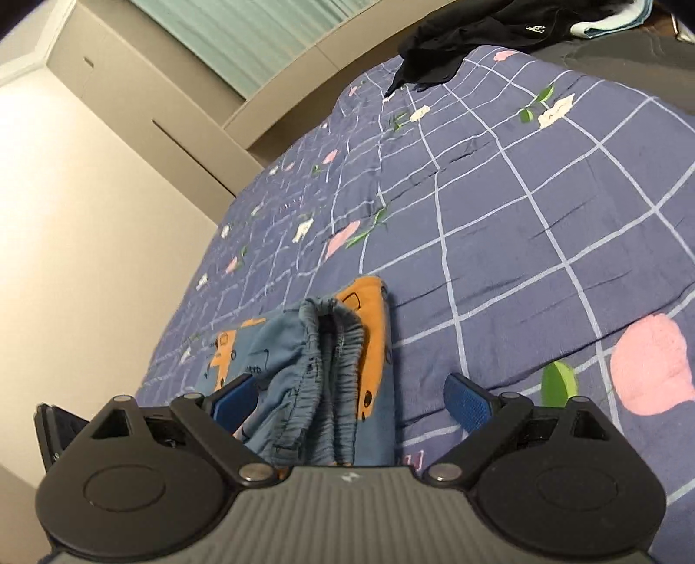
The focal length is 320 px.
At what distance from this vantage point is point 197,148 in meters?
1.60

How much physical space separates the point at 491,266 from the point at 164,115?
203.4cm

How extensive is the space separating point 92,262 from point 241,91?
1.45 metres

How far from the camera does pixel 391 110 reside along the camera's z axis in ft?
1.69

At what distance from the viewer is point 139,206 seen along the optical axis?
5.036ft

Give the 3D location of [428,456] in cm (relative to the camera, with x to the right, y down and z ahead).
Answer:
(3.4, 6.9, 12.9)

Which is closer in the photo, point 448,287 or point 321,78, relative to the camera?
point 448,287

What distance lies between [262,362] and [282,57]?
2.15m

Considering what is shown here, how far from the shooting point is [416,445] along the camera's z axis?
137mm

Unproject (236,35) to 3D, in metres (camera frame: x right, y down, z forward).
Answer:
(-0.747, -1.726, 1.453)

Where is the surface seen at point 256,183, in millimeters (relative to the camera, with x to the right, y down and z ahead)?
(-356, -444, 1121)

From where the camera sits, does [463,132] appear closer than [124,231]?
Yes

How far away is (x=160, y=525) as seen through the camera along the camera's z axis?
37 millimetres

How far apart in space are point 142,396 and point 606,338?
2.346 ft

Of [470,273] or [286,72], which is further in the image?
[286,72]

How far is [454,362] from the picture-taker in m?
0.15

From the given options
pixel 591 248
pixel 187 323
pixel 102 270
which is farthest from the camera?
pixel 102 270

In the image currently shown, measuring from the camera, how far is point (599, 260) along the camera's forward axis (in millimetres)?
119

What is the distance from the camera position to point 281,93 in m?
1.40

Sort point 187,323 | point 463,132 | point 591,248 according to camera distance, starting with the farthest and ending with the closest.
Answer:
1. point 187,323
2. point 463,132
3. point 591,248

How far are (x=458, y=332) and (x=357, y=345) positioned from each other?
0.172 feet

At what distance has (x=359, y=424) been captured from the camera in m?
0.14

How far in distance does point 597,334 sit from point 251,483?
5.30 inches
